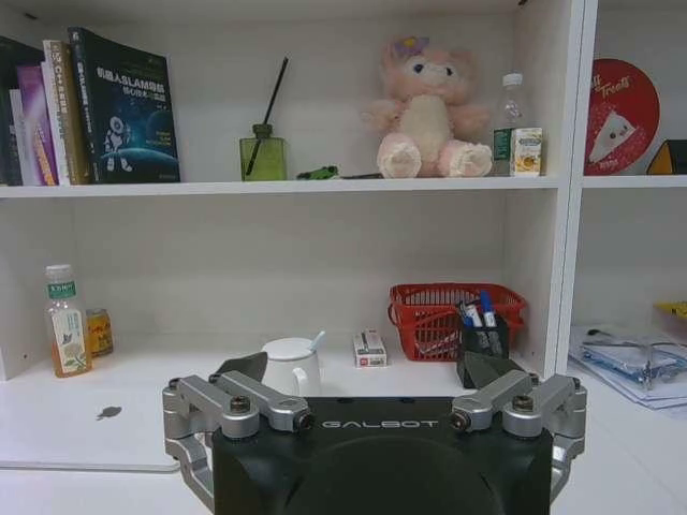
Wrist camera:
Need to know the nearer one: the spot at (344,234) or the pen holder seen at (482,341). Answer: the pen holder seen at (482,341)
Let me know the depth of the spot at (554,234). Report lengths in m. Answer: 0.684 meters
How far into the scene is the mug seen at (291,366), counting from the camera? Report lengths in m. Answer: 0.604 meters
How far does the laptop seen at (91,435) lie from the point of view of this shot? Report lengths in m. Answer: 0.563 meters
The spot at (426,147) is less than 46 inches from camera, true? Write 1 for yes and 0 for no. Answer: 1
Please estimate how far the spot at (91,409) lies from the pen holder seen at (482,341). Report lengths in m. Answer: 0.612 meters
